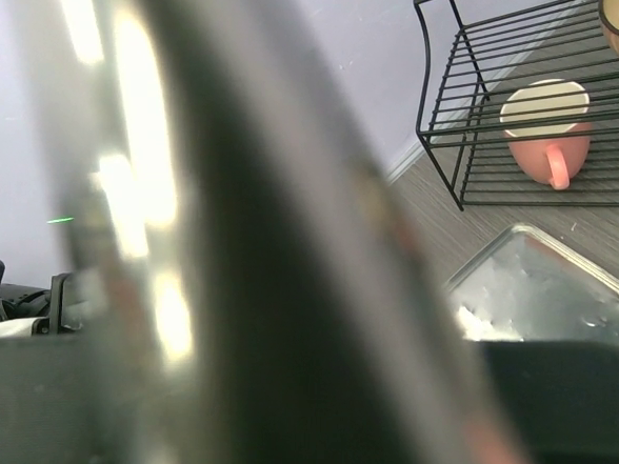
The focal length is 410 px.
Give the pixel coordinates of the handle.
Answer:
(278,295)

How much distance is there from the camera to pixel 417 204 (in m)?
0.612

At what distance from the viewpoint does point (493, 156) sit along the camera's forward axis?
569 mm

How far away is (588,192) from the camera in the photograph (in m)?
0.480

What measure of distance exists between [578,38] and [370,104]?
0.959 ft

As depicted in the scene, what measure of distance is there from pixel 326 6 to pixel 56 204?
43.1 centimetres

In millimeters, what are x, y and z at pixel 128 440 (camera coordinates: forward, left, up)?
(29, 13, -15)

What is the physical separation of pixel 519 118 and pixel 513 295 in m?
0.199

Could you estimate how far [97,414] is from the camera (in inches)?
1.19

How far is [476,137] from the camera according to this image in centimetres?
56.2

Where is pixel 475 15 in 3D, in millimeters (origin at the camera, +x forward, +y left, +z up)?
(627, -253, 331)

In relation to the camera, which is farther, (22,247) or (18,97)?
(22,247)

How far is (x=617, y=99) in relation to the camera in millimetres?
513

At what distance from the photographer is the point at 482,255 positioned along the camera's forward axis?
521 millimetres

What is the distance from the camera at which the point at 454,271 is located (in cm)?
53.1

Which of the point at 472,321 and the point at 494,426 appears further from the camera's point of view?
the point at 472,321

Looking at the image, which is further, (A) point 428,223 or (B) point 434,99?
(B) point 434,99

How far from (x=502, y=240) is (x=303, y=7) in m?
0.382
